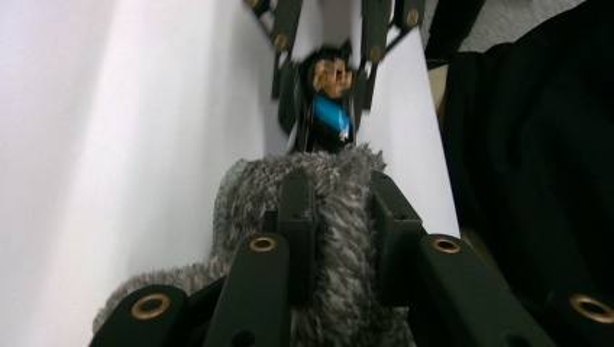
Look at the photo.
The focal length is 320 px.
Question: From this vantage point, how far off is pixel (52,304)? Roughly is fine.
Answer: 16 centimeters

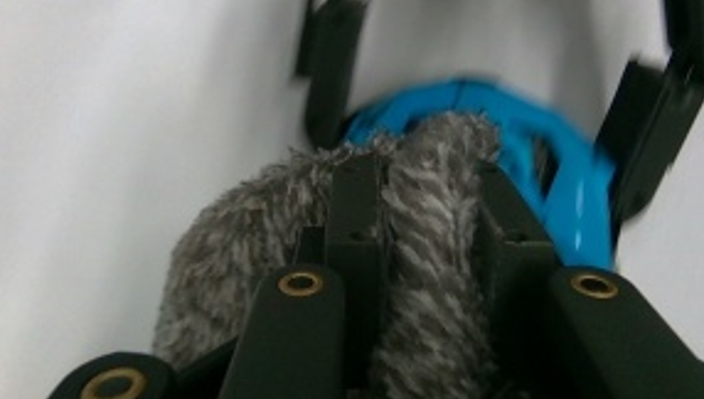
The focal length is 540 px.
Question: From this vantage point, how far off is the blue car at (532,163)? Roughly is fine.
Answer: 13 centimeters

